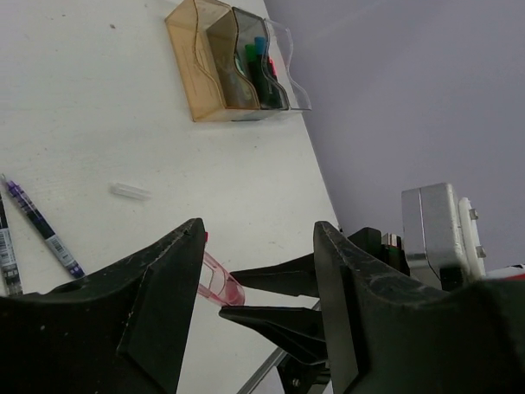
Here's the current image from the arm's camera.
Lateral shift needed to align the end effector with the blue pen @ x=58, y=248?
Options: left by 18.5 centimetres | right by 18.5 centimetres
left by 18.5 centimetres
Tell me the along-axis distance from the gripper's tips to the blue pen @ x=58, y=248.
Options: 30.6 centimetres | 6.6 centimetres | 14.2 centimetres | 3.1 centimetres
6.6 centimetres
